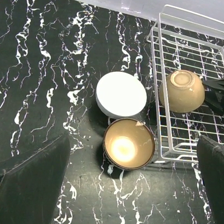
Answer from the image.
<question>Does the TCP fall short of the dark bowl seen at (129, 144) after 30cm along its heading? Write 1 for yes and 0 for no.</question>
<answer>0</answer>
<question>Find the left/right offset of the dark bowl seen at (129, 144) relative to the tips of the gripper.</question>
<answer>left: 12mm</answer>
